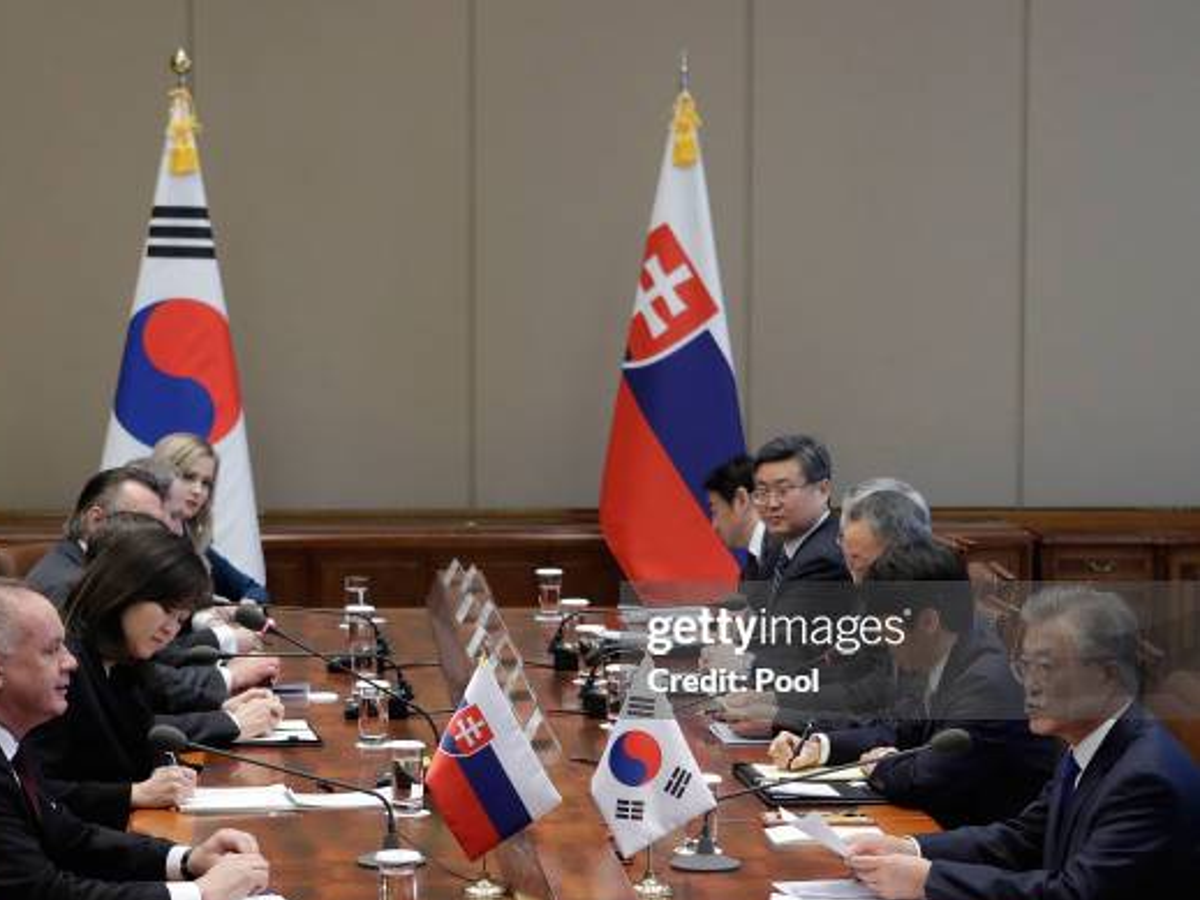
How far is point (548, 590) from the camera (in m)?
10.998
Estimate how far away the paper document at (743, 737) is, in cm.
803.4
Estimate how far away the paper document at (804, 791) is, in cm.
716.6
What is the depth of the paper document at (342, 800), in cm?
696.5
